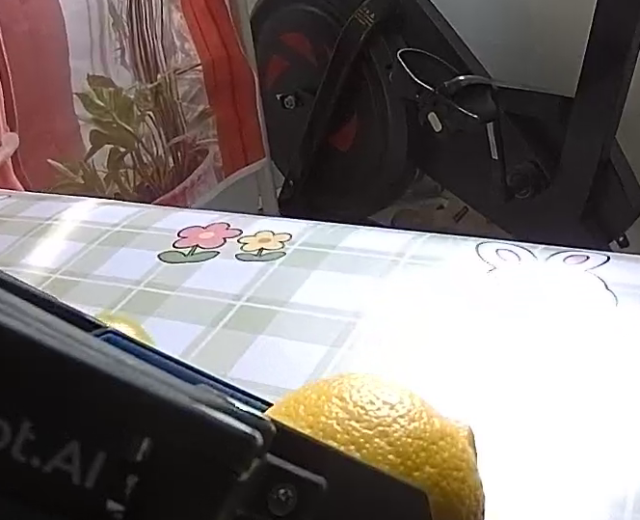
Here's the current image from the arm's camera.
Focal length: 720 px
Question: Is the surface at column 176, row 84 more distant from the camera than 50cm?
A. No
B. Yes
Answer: B.

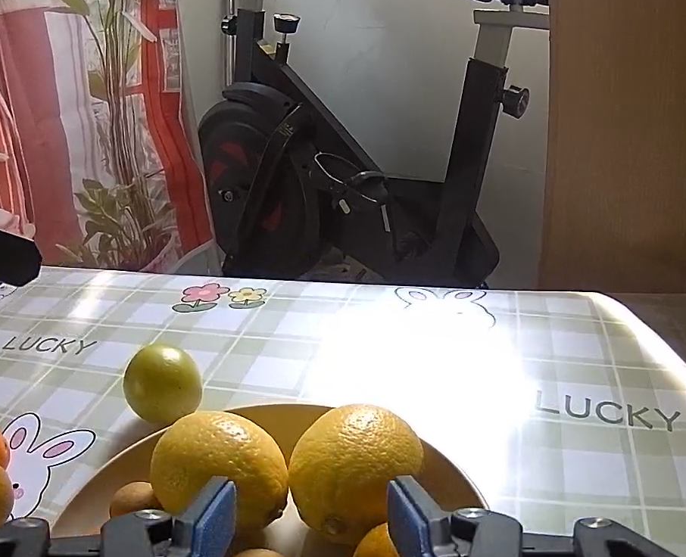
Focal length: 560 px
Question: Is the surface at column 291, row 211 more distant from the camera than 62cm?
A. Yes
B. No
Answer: A.

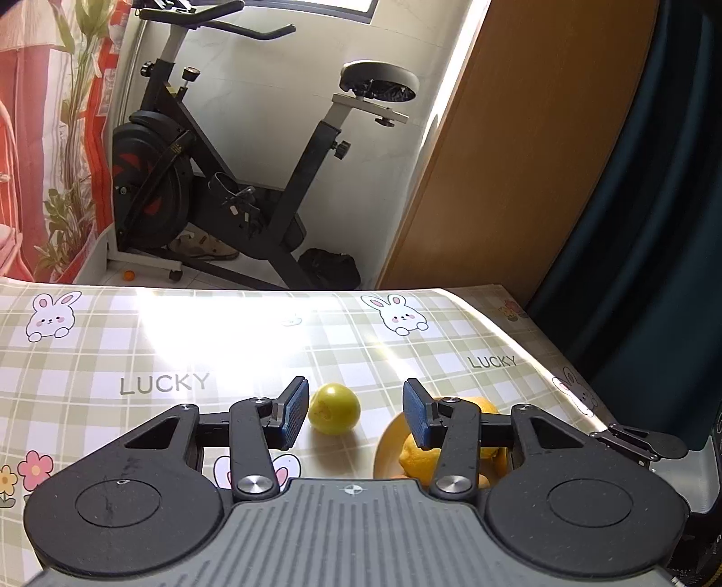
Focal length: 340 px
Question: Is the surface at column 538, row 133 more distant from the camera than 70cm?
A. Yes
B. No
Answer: B.

